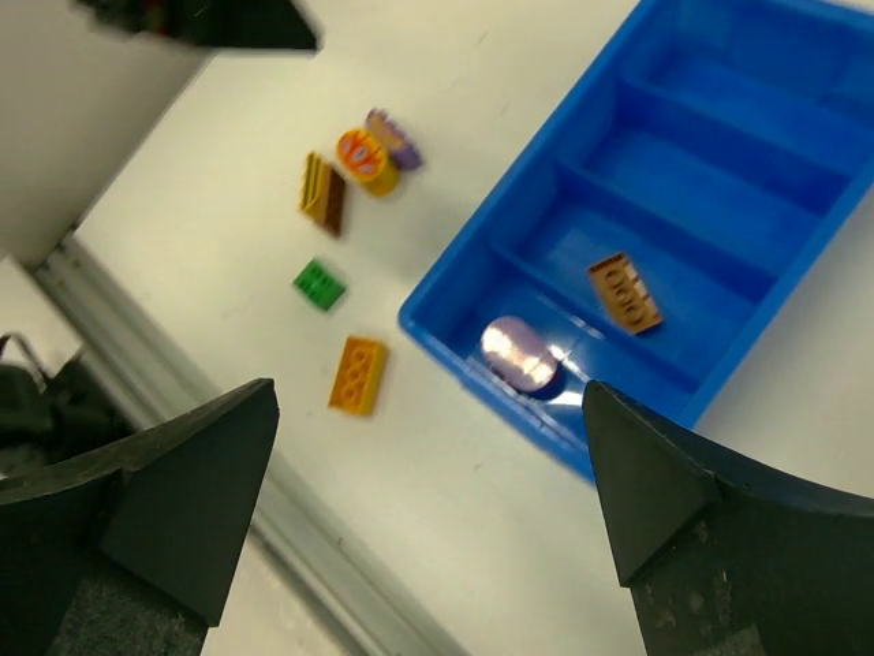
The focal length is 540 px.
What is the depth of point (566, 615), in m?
0.375
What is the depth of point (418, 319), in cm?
39.0
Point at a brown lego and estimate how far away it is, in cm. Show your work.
Position in the image: (626, 299)
Opposite edges: (605, 260), (644, 329)
Apparent size = √((644 - 605)² + (329 - 260)²) = 79 px
True size ≈ 6.2 cm
Distance from the camera = focal length × true size / apparent size = 540 × 6.2 / 79 = 42.4 cm
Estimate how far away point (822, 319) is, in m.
0.376
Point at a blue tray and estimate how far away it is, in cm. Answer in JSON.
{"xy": [708, 151], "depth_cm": 41.3}
